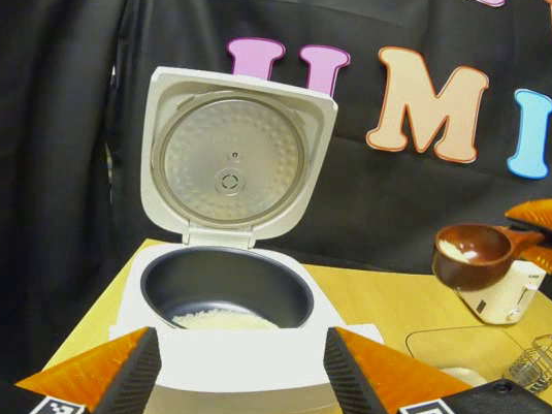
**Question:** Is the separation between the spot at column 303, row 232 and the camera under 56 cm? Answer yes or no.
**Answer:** No.

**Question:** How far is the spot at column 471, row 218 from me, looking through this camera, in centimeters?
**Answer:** 79.7 cm.

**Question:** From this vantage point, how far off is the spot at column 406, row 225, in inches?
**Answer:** 32.4 in.

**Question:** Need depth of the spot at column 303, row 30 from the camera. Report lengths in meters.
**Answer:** 0.718 m.

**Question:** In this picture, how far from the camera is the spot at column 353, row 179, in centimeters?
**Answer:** 80.9 cm.

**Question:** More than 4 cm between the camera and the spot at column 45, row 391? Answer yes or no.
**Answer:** Yes.

